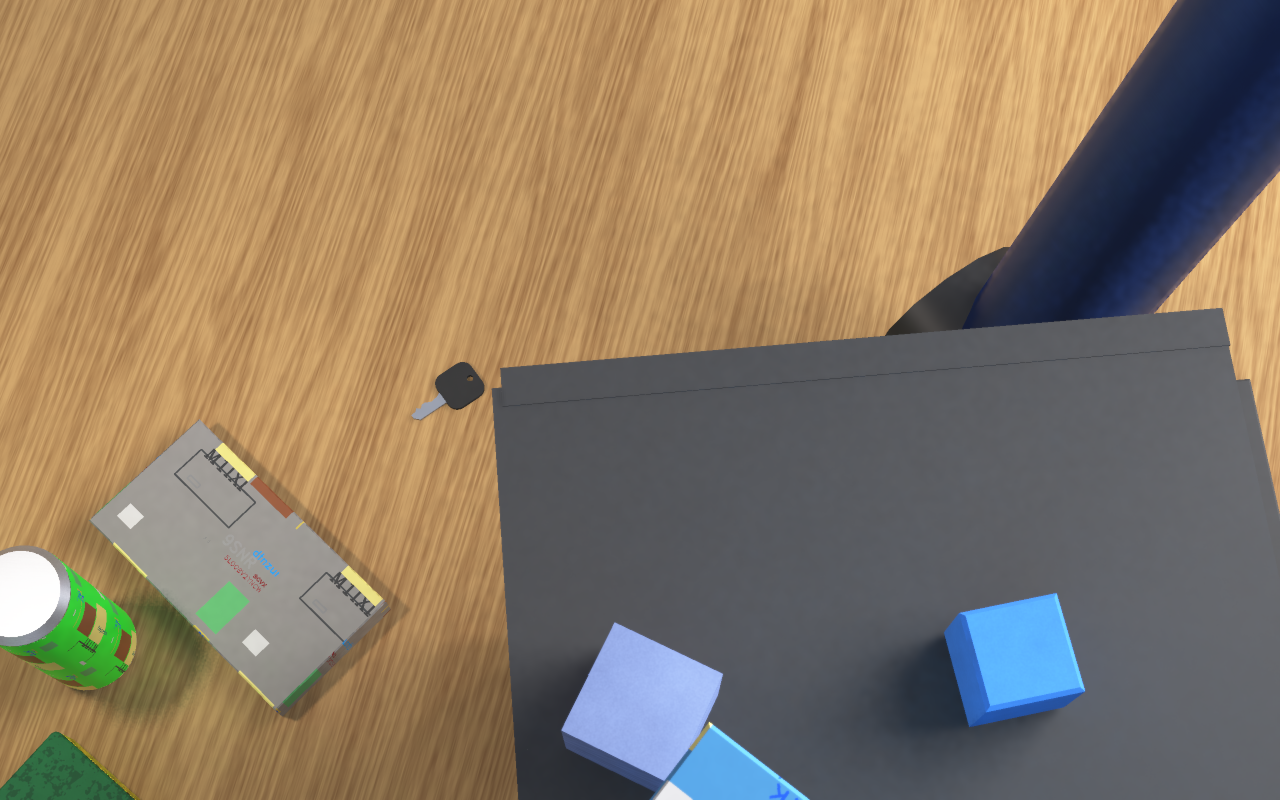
(1) Measure the box at <240, 566> to the key at <453, 390>, straight line. I need it in centimetres. Reply in plain English.
Solution: 16.6 cm
(2) what's the real distance the cube at <640, 708> to point <741, 66>
I need it in centimetres. Reply in plain English.
Solution: Best guess: 68.9 cm.
(3) what is distance of the can at <61, 621> to the camera
I need it in centimetres. Reply in plain English.
Solution: The can at <61, 621> sits about 89.3 cm away.
(4) What depth would a depth sensor at the camera report for the box at <240, 566>? I need it in centimetres. Reply in plain English.
Solution: It's 101.2 cm away.
(5) Give me the depth of the cube at <640, 708>. I need it in centimetres. Reply in plain English.
Solution: Roughly 53.9 cm from the viewpoint.
(6) How do point <825, 42> and point <1052, 417> compare, which is closer to the camera? Reply in plain English.
Solution: Point <1052, 417>.
(7) What's the depth to point <741, 66>? I need it in centimetres. Reply in plain English.
Solution: Depth: 114.8 cm.
(8) Is point <19, 408> in front of point <1179, 42>, as seen from the camera?
Solution: no
